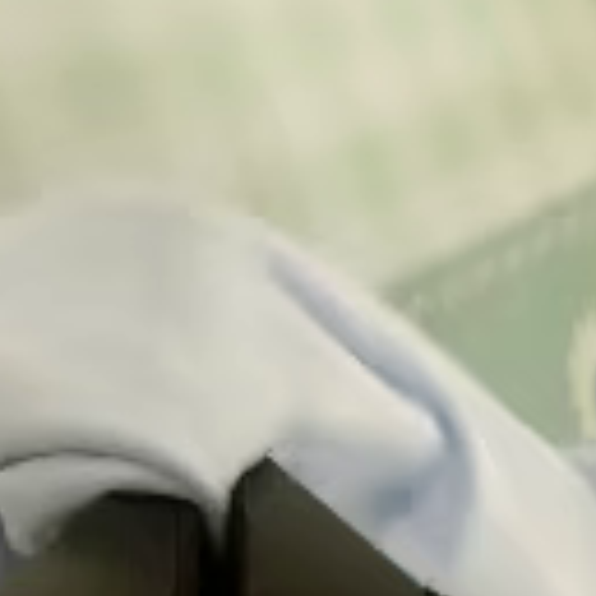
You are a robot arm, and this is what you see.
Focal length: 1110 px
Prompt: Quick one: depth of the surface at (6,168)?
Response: Roughly 460 millimeters.

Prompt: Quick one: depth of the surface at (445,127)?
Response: Roughly 657 millimeters.

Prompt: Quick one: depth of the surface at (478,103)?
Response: Roughly 683 millimeters.

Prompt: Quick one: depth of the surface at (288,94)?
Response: Roughly 576 millimeters.

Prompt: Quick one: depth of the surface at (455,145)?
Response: Roughly 660 millimeters.

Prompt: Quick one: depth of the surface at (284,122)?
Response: Roughly 570 millimeters.

